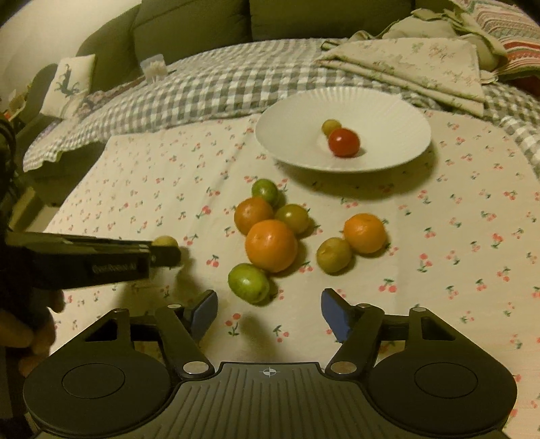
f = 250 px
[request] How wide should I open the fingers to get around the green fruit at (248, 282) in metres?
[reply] 0.036
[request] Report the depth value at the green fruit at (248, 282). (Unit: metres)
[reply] 0.185
